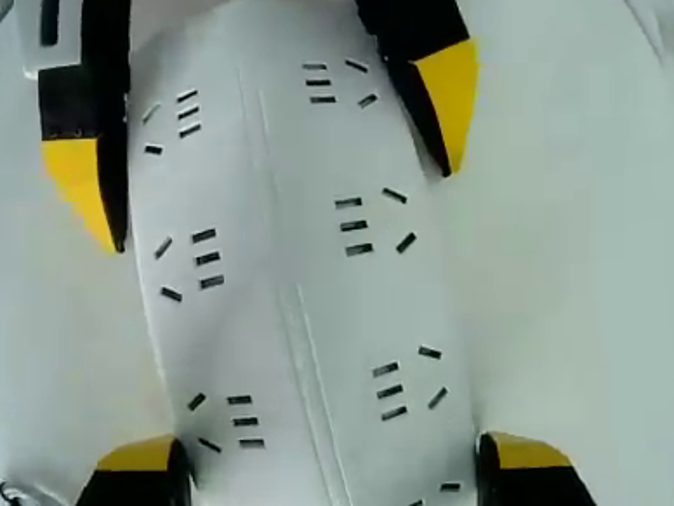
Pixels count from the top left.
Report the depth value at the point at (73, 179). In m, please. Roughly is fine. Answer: 0.09 m.
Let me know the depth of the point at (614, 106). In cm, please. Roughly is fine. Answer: 14 cm.
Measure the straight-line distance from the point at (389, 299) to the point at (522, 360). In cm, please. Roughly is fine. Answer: 7 cm.
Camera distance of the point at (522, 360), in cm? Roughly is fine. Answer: 12 cm.
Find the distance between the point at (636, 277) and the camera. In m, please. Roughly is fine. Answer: 0.13 m.
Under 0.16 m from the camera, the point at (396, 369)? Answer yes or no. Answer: Yes.
